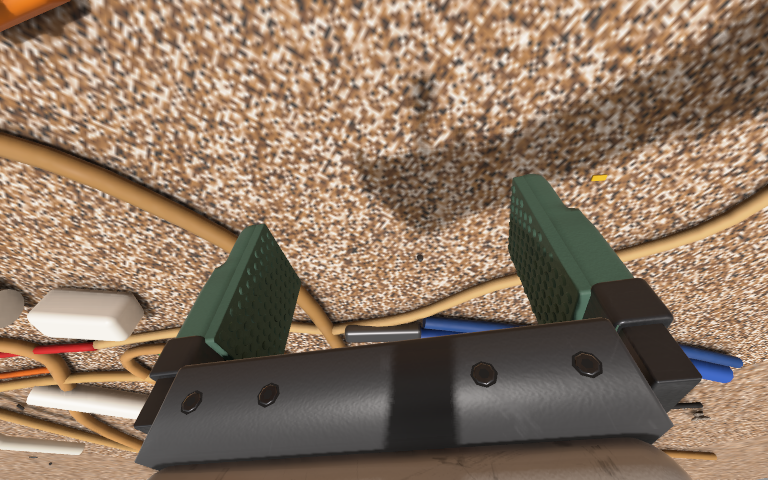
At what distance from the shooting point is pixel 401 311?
0.532 metres

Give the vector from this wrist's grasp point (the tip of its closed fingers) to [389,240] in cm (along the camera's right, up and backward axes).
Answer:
(0.4, -0.2, -29.0)

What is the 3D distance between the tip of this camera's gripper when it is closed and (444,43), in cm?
22.0

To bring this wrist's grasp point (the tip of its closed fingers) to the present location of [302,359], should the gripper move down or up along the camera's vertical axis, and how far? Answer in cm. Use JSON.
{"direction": "down", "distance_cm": 2.7}

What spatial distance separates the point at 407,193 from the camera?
37.1cm

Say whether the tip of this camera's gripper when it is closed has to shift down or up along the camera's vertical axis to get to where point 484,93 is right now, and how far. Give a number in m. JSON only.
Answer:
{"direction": "up", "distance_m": 0.136}

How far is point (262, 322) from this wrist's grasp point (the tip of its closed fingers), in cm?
5.9

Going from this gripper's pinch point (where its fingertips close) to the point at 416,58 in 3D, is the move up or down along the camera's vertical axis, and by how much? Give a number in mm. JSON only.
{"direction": "up", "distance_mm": 157}

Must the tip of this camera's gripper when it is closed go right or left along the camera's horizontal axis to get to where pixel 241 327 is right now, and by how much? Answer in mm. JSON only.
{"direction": "left", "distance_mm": 49}

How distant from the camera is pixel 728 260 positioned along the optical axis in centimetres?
45.1

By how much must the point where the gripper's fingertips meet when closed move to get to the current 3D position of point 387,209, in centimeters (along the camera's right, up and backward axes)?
(0.1, 3.6, -25.5)

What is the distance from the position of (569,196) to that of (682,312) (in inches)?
14.80

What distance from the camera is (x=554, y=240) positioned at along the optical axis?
8.7cm

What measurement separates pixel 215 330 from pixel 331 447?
0.053m

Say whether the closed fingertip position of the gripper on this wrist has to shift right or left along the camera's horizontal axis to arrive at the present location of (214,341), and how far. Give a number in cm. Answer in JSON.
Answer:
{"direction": "left", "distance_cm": 5.1}

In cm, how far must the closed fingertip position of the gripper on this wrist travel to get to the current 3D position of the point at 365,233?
28.3

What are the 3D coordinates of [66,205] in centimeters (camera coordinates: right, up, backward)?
(-38.3, 4.2, -38.0)

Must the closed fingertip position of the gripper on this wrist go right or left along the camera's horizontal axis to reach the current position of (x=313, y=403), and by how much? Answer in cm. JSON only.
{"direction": "left", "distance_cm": 1.7}

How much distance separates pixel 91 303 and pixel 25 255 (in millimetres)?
102

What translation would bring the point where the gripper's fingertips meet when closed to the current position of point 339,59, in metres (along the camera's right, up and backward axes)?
(-0.042, 0.157, -0.144)
